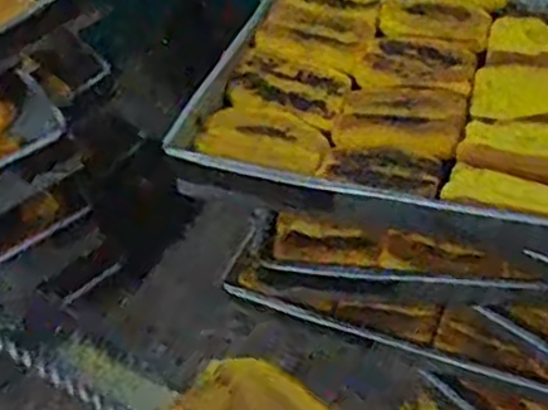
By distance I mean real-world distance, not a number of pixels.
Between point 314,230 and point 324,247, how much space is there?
0.020 meters

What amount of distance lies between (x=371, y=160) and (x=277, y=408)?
16.42 inches

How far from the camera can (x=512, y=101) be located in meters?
0.703

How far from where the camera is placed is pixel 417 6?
2.638 feet

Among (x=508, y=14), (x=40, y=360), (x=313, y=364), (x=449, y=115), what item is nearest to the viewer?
(x=40, y=360)

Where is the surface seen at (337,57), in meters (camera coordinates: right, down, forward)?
(0.064, -0.147, 0.779)

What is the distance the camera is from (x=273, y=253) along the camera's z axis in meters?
0.786

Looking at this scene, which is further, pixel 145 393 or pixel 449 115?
pixel 449 115

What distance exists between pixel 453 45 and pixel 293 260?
265mm

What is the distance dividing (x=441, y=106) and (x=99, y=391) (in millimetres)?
503

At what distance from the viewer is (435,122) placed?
0.702 m

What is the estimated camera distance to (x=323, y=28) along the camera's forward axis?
80.3 cm

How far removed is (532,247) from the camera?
626mm

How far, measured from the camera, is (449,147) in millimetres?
677

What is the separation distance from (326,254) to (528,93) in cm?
25.1

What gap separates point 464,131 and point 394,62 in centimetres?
11.6

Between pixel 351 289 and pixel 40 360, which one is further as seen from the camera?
pixel 351 289

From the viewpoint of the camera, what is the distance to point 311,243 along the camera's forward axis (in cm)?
78.1

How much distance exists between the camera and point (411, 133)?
0.699m

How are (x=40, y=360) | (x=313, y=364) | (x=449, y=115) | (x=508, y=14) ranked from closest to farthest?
(x=40, y=360)
(x=449, y=115)
(x=508, y=14)
(x=313, y=364)

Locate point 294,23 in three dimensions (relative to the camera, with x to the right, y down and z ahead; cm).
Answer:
(2.3, -18.5, 80.6)

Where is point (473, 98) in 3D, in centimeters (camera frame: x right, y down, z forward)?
(18.5, -10.0, 71.1)

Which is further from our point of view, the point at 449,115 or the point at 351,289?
the point at 351,289
